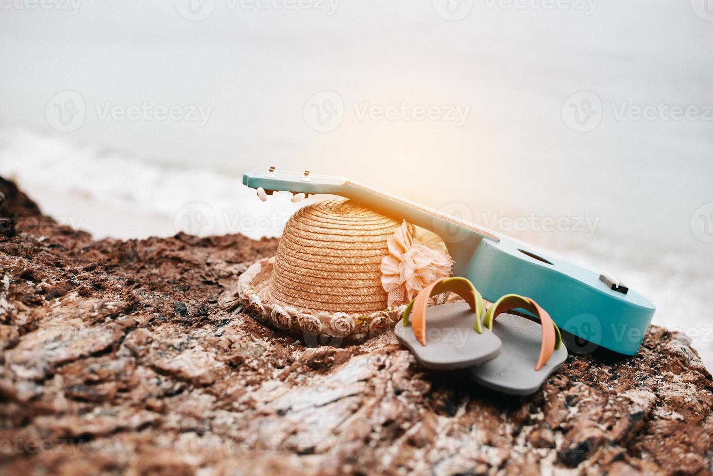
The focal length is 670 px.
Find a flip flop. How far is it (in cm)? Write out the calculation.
Location: (448, 329)
Edge pixels: (405, 310), (499, 350)
Apparent span = sqrt((499 - 405)^2 + (350 - 310)^2) = 102 px
True span: about 10.7 cm
Distance from the camera = focal length * true span / apparent span = 670 * 10.7 / 102 = 70.3 cm
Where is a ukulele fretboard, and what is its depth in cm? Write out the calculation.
Location: (425, 210)
Edge pixels: (345, 180), (499, 239)
Apparent span = sqrt((499 - 345)^2 + (239 - 180)^2) = 165 px
True span: about 21.4 cm
Distance from the camera = focal length * true span / apparent span = 670 * 21.4 / 165 = 86.9 cm
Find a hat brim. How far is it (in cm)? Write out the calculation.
Location: (307, 316)
Edge pixels: (237, 291), (393, 328)
Apparent span = sqrt((393 - 237)^2 + (328 - 291)^2) = 160 px
True span: about 19.0 cm
Distance from the camera = focal length * true span / apparent span = 670 * 19.0 / 160 = 79.6 cm
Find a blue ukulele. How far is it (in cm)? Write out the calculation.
Location: (499, 264)
Edge pixels: (248, 173), (647, 327)
Apparent span = sqrt((647 - 248)^2 + (327 - 173)^2) = 428 px
True span: about 52.2 cm
Distance from the camera = focal length * true span / apparent span = 670 * 52.2 / 428 = 81.7 cm
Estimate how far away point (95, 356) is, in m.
0.67
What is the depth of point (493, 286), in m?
0.84
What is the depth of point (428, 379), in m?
0.69
